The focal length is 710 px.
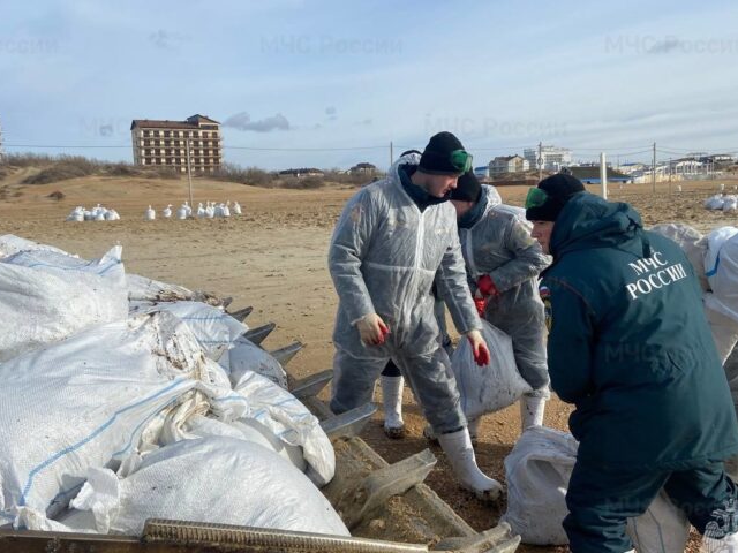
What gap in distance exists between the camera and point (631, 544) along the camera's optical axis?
7.54 ft

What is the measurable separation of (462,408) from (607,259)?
6.19 ft

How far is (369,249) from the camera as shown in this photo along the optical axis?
326 cm

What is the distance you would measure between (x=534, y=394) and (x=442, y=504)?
1701 millimetres

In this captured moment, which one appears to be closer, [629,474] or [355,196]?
[629,474]

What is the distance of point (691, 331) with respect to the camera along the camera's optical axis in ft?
7.11

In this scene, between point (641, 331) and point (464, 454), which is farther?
point (464, 454)

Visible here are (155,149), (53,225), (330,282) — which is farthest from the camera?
(155,149)

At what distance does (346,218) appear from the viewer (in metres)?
3.19

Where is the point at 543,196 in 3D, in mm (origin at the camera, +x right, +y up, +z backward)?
(608, 279, -2480)

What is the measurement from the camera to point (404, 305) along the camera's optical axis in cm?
329

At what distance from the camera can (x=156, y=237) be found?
13455 millimetres

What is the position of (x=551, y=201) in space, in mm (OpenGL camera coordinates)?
(633, 262, -2470)

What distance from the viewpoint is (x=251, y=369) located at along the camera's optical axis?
351cm

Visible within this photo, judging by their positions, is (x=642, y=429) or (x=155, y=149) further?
(x=155, y=149)

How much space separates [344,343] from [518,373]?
3.53 feet

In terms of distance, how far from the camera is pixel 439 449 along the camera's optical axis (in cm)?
406

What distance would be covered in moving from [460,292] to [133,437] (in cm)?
187

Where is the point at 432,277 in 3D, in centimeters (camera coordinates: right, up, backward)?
(30, 0, -337)

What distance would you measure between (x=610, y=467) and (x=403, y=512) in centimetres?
72

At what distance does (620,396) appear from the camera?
2.14 metres

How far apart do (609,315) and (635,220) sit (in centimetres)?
32

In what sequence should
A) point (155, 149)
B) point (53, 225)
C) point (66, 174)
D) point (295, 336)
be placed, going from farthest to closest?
point (155, 149), point (66, 174), point (53, 225), point (295, 336)
